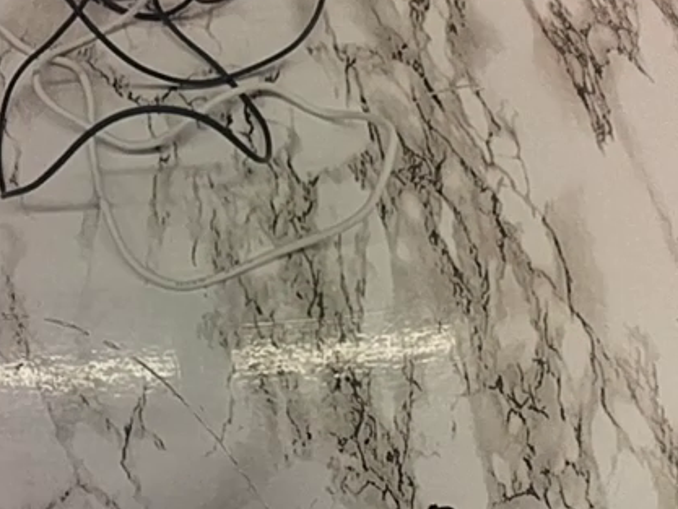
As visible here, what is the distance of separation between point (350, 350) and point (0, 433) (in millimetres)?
112

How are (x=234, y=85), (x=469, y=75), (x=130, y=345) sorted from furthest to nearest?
(x=469, y=75), (x=234, y=85), (x=130, y=345)

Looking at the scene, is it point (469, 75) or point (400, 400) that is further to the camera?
point (469, 75)

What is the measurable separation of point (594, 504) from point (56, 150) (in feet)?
0.749

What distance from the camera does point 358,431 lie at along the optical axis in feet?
0.552

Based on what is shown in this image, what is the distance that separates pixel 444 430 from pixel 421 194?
0.257ft

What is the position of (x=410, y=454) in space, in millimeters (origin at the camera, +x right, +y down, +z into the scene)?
(24, 63, 171)

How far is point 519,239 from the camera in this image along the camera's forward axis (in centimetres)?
19.4

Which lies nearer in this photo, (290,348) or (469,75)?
(290,348)

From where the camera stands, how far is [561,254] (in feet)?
0.649

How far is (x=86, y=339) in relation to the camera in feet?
0.505

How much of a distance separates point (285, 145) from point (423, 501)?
12.4cm

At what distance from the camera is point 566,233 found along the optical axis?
200mm

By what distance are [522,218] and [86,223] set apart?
14.8cm

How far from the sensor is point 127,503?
0.484 feet

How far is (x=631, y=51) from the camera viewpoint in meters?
0.230

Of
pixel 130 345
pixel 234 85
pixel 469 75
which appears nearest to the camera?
pixel 130 345

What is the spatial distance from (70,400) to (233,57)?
0.406ft

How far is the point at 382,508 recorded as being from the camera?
0.166 m

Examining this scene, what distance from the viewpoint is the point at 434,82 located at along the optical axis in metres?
0.198

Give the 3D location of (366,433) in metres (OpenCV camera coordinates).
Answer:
(0.009, 0.055, 0.169)

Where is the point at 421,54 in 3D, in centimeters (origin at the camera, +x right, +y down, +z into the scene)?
(3.2, -7.4, 19.9)
